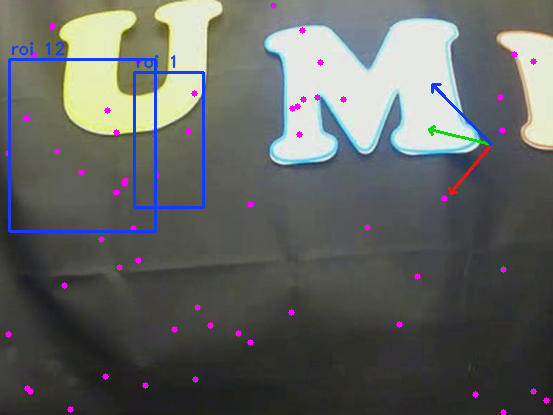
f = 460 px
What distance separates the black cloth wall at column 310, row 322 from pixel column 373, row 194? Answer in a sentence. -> The Euclidean distance from the black cloth wall at column 310, row 322 to pixel column 373, row 194 measures 27 cm.
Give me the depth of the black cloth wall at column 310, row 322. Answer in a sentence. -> In this image, the depth of the black cloth wall at column 310, row 322 is roughly 76 cm.
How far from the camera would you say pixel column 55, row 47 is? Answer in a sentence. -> The camera sees pixel column 55, row 47 at a depth of 82 cm.
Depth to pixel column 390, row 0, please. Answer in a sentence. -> The range from the camera to pixel column 390, row 0 is 84 cm.
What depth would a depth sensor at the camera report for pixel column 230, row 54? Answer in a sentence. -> The depth at pixel column 230, row 54 is 83 cm.
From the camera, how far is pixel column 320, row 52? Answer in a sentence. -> Pixel column 320, row 52 has a depth from the camera of 81 cm.
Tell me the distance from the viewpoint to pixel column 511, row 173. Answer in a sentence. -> Pixel column 511, row 173 sits 78 cm from the camera.
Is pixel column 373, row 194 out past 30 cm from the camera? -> Yes
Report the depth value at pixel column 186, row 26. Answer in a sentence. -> The distance from the camera to pixel column 186, row 26 is 84 cm.
